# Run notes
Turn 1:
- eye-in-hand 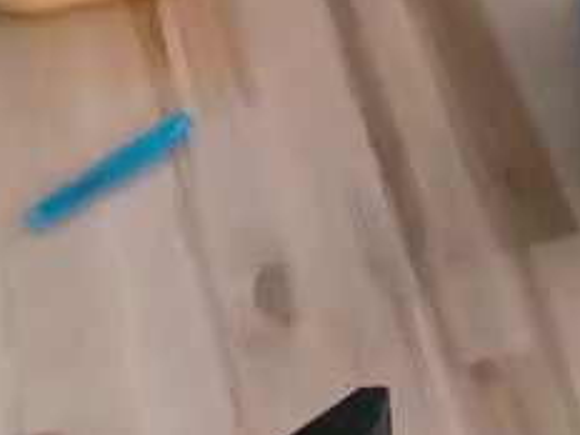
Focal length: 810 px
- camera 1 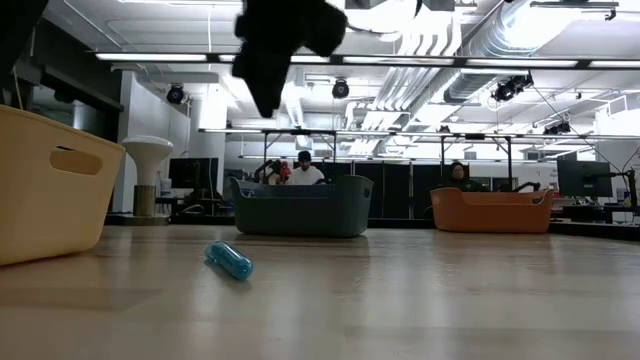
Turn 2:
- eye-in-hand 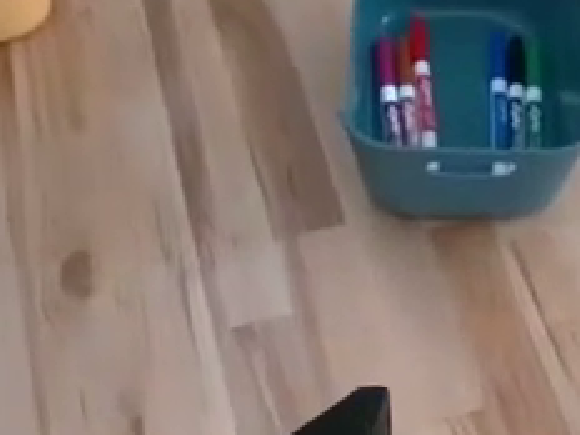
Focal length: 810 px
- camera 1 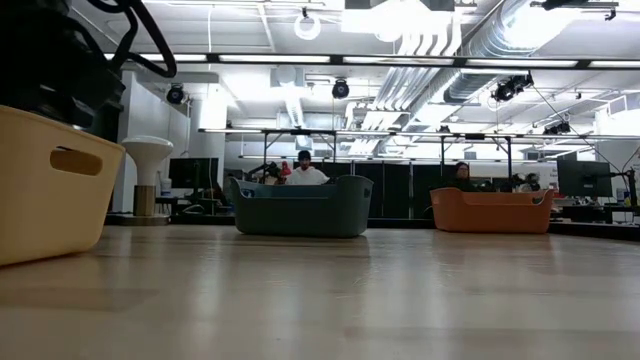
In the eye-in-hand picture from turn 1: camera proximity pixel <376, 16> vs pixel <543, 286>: pixel <543, 286>
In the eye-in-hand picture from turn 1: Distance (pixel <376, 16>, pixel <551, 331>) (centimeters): 20.9
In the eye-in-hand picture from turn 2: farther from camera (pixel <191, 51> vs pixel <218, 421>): pixel <191, 51>
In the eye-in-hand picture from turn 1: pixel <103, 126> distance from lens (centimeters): 44.2
